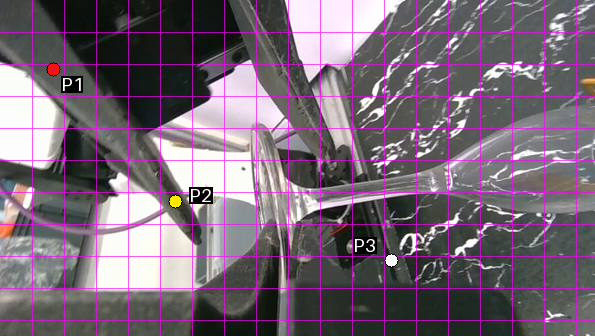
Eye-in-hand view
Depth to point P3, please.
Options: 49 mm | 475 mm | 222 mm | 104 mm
475 mm
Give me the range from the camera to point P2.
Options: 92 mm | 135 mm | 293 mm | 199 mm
135 mm
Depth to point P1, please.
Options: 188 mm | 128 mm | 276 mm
128 mm
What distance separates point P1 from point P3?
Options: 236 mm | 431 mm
431 mm
